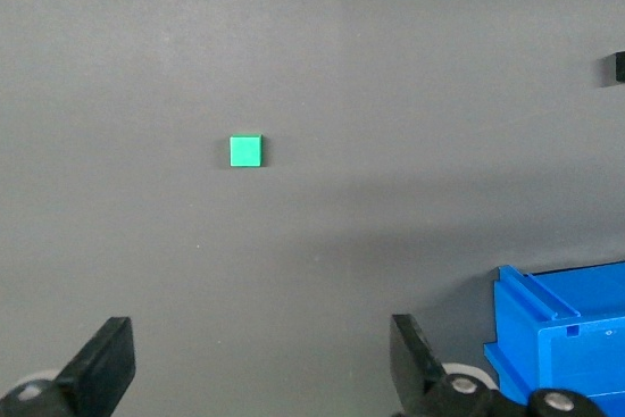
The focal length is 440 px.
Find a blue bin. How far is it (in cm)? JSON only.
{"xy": [574, 327], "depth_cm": 44.7}
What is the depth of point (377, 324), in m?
0.615
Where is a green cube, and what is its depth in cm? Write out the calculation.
Pixel: (246, 146)
Endpoints: (245, 134), (245, 166)
Span in the image = 166 - 134 = 32 px
Real span ≈ 3.8 cm
Depth = focal length * real span / span in the image = 440 * 3.8 / 32 = 52.2 cm
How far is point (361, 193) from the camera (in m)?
0.574
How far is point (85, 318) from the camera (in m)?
0.614
